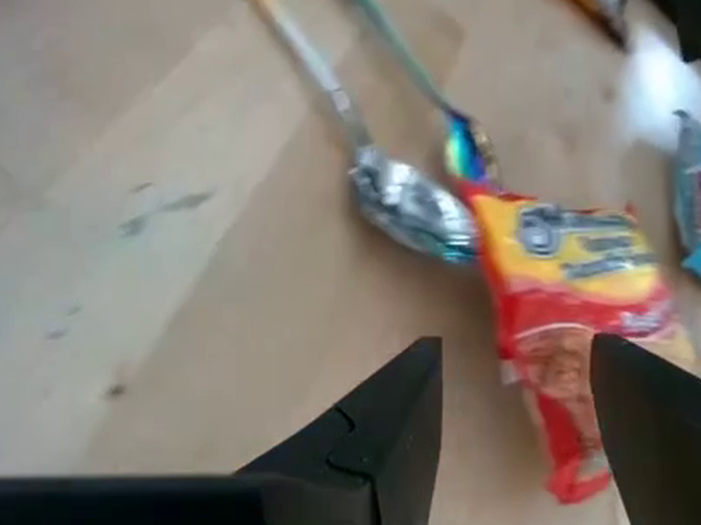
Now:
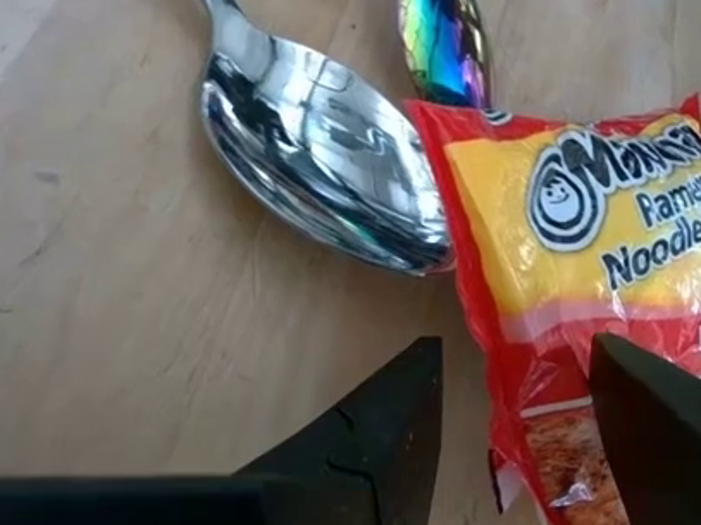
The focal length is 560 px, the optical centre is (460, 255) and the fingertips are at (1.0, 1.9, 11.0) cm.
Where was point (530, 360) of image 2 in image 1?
[520, 304]
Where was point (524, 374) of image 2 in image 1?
[517, 311]
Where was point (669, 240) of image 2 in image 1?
[602, 262]
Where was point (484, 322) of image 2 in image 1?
[494, 282]
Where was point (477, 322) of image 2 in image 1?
[492, 279]
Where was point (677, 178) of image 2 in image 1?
[609, 233]
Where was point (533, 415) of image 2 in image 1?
[523, 330]
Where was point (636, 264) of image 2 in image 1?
[582, 271]
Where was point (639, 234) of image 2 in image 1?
[583, 256]
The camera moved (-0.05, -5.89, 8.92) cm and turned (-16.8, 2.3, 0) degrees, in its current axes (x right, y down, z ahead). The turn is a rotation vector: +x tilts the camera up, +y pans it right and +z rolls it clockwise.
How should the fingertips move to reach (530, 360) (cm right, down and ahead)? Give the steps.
In image 1: (520, 304)
Lens distortion: small
With the camera's turn undone = (520, 304) rotated by (16.8, -2.3, 0) degrees = (498, 138)
Parallax in y = 138 - 360 = -222 px
Pixels from centre = 138 - 255 = -117 px
Depth = (focal length * move down - pixels from centre * move ahead) / parallax = (560 * (-5.89) - (-117) * 8.92) / (-222) = (-3298.4 - (-1043.64)) / (-222) = -2254.76 / (-222) = 10.2 cm
Right of the camera = (x - centre x) * depth / focal length = (530 - 460) * 10.2 / 560 = 1.3 cm
Down from the camera = (y - centre y) * depth / focal length = (360 - 255) * 10.2 / 560 = 1.9 cm
Offset = (right, down, depth) - fingertips = (1.3, 1.9, 10.2) - (1.0, 1.9, 11.0) = (0.3, 0.0, -0.8) cm
Would closing now pinch that exact spot? yes
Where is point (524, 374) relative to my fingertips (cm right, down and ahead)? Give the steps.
In image 1: (517, 311)
Lens distortion: small
With the camera's turn undone = (517, 311) rotated by (16.8, -2.3, 0) degrees = (495, 145)
Parallax in y = 145 - 374 = -229 px
Pixels from centre = 145 - 255 = -110 px
Depth = (focal length * move down - pixels from centre * move ahead) / parallax = (560 * (-5.89) - (-110) * 8.92) / (-229) = (-3298.4 - (-981.2)) / (-229) = -2317.2 / (-229) = 10.1 cm
Right of the camera = (x - centre x) * depth / focal length = (524 - 460) * 10.1 / 560 = 1.2 cm
Down from the camera = (y - centre y) * depth / focal length = (374 - 255) * 10.1 / 560 = 2.1 cm
Offset = (right, down, depth) - fingertips = (1.2, 2.1, 10.1) - (1.0, 1.9, 11.0) = (0.2, 0.2, -0.9) cm
Would closing now pinch that exact spot? yes
